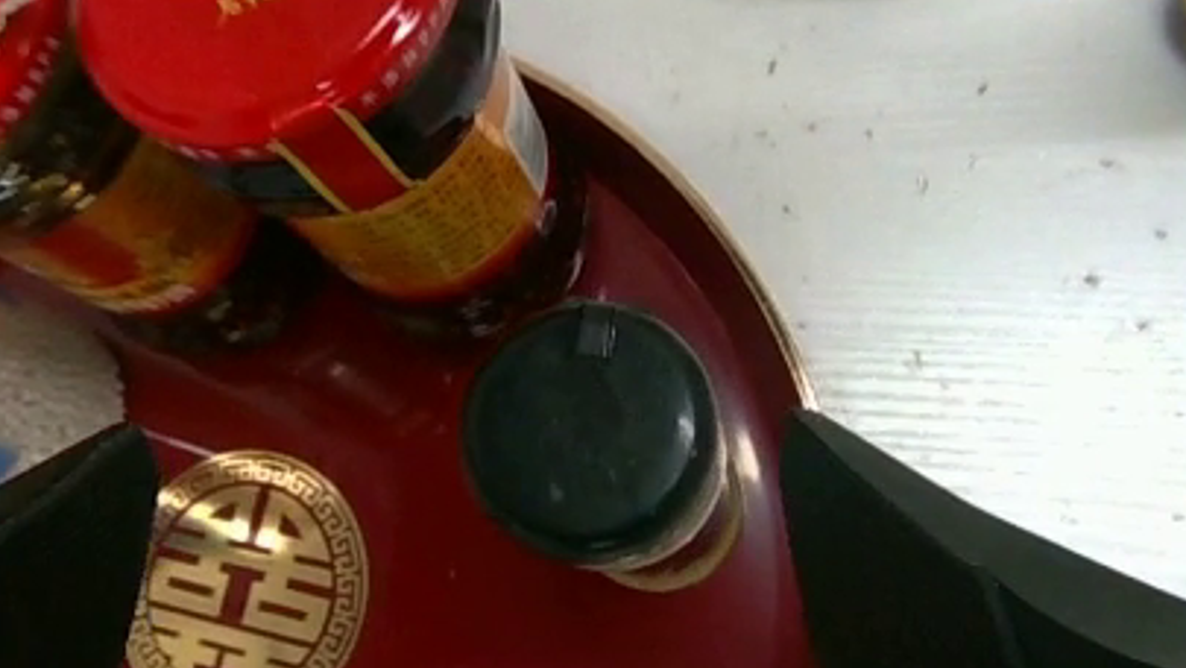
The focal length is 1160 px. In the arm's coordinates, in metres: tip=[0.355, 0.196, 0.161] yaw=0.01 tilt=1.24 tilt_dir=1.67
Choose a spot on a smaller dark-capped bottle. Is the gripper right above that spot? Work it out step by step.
Smaller dark-capped bottle: pixel (593, 438)
Going straight down, the gripper lands at: (524, 487)
Error right in the picture ~ 0.011 m
Error up in the picture ~ 0.007 m
Picture right, in the arm's axes = (cos(yaw), sin(yaw)) = (cos(0.01), sin(0.01)) = (1.000, 0.010)
Picture up, in the arm's axes = (-sin(yaw), cos(yaw)) = (-0.010, 1.000)
Move = error right * picture right + error up * picture up = 0.011 * (1.000, 0.010) + 0.007 * (-0.010, 1.000) = (0.011, 0.007) m
New position = tip + move = (0.355, 0.196) + (0.011, 0.007) = (0.366, 0.203) m
Distance to move = sqrt(0.011**2 + 0.007**2) = 0.013 m
Lined up (within 0.02 m)? 0.013 < 0.02, so yes
